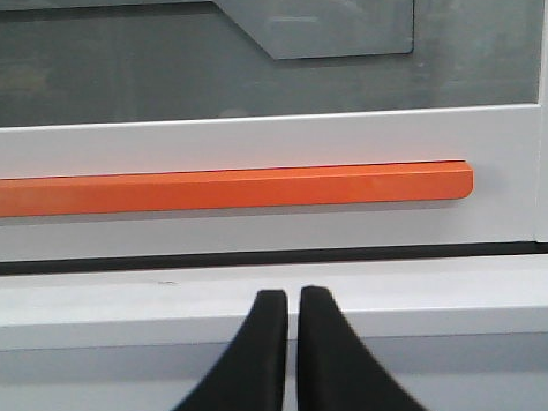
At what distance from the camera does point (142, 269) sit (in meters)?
0.456

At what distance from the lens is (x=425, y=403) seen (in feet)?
1.331

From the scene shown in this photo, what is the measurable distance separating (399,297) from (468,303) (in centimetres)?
4.6

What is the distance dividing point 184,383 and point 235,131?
0.184 metres

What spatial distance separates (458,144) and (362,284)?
12.5 cm

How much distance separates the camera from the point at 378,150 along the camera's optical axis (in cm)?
42.0

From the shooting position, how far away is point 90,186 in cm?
41.1

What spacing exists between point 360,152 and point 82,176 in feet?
0.680

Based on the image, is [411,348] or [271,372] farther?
[411,348]

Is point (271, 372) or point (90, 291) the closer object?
point (271, 372)

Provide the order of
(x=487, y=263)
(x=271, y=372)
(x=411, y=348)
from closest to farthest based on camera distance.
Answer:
(x=271, y=372) < (x=411, y=348) < (x=487, y=263)

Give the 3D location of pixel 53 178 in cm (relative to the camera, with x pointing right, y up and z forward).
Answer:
(-16.3, 2.0, 43.0)

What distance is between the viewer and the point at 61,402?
41.6 centimetres

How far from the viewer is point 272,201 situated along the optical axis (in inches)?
16.21

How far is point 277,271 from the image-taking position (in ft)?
1.419

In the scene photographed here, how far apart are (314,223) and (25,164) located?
0.219 m

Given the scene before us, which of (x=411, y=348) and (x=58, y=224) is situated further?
(x=58, y=224)

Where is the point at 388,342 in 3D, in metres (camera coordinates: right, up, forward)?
(0.079, -0.094, 0.393)

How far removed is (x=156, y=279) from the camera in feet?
1.410

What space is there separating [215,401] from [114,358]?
0.351 metres

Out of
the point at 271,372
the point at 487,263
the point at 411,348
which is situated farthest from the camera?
the point at 487,263

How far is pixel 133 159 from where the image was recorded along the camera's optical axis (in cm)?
42.6

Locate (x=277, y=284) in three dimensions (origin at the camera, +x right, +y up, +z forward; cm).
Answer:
(0.3, -5.7, 41.4)
